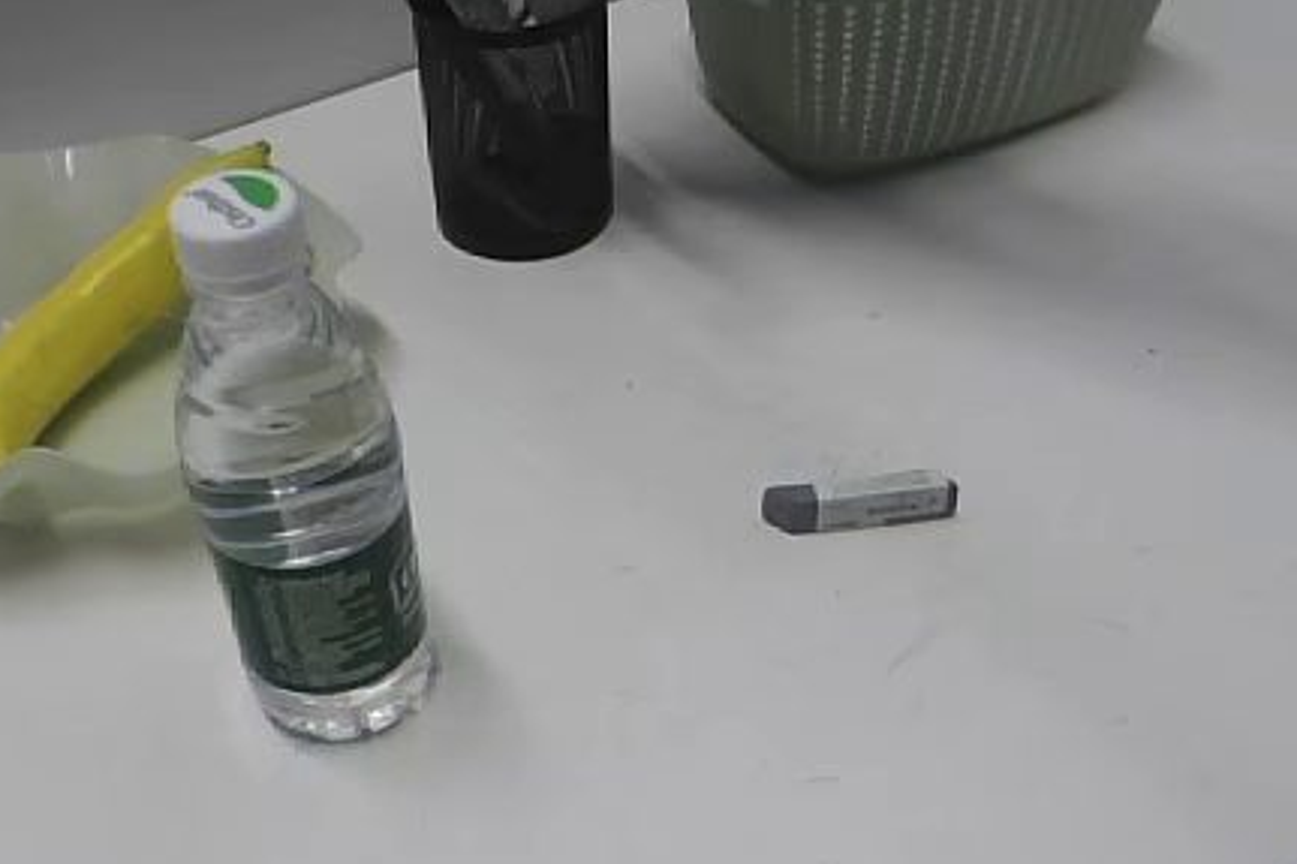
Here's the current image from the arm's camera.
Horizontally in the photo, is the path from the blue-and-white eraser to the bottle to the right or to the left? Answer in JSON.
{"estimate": "left"}
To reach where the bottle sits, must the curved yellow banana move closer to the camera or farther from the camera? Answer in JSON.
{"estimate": "closer"}
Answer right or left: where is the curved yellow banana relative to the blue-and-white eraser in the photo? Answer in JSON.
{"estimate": "left"}
